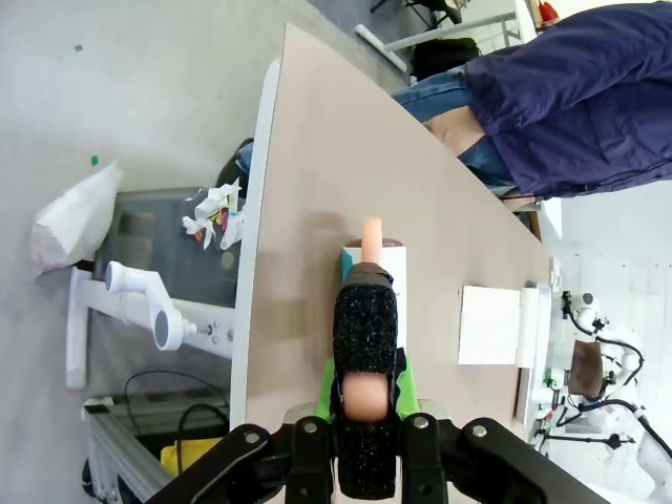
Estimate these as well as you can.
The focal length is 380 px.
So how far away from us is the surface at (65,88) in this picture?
75.6 cm
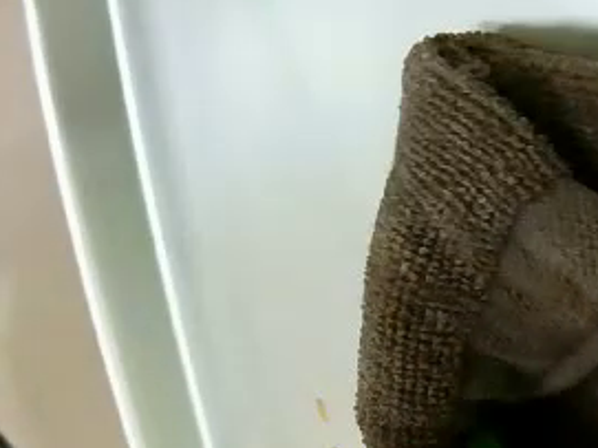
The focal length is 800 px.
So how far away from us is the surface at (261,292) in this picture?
23.9 cm
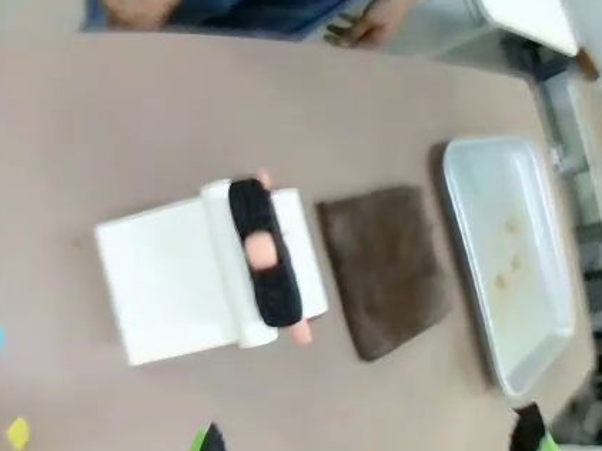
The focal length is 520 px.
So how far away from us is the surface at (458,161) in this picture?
68.5 cm
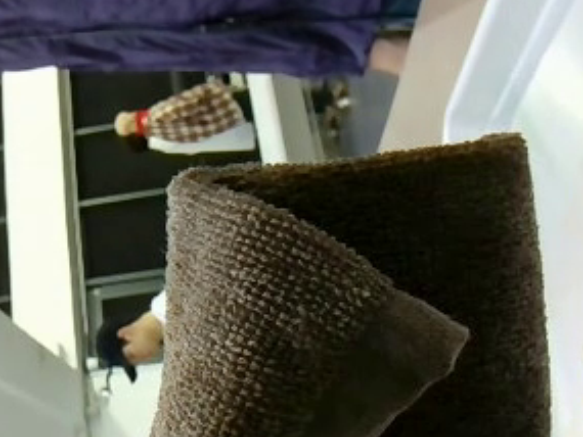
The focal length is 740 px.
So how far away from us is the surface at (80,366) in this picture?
580.9 cm
